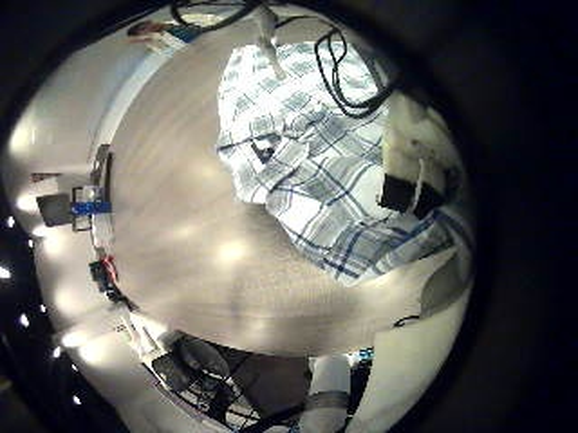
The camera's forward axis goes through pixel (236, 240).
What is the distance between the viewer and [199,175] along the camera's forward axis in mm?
231

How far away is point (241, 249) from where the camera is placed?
0.21 metres

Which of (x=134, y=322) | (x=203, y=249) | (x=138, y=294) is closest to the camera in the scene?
(x=203, y=249)

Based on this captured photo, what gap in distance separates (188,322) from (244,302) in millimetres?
216

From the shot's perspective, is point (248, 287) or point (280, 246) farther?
point (248, 287)

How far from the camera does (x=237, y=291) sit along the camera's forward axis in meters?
0.23

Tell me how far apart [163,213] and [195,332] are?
13.08 inches

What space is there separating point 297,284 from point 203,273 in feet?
0.57

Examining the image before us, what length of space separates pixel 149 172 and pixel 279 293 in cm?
43.8

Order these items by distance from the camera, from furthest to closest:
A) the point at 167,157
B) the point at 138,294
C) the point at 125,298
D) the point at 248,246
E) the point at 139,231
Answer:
the point at 125,298
the point at 138,294
the point at 139,231
the point at 167,157
the point at 248,246

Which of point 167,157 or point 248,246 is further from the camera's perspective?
point 167,157

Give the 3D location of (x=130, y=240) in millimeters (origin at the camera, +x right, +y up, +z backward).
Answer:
(-411, -3, -450)

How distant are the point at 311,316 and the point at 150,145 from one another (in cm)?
56.1

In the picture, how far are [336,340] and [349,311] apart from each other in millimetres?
61

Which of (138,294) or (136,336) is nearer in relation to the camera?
(138,294)

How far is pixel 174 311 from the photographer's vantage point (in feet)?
1.18

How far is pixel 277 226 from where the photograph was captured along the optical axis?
17.8 centimetres

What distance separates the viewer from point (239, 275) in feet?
0.72

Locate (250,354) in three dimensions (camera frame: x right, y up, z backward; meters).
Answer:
(0.145, -1.126, -1.068)

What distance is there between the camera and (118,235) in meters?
0.55

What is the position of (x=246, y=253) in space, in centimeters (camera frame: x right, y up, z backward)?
(1.7, -2.1, -20.8)

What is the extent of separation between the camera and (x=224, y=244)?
0.23 m

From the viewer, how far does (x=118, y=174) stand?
0.49 metres
